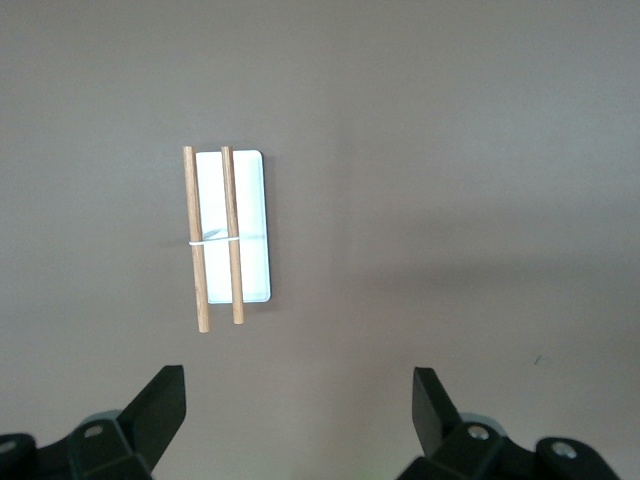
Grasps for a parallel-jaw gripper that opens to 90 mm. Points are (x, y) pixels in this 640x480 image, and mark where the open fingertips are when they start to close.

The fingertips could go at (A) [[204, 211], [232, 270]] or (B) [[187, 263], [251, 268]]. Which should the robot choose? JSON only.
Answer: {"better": "B", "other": "too_narrow"}

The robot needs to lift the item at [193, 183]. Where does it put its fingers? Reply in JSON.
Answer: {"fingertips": [[186, 236], [250, 246]]}

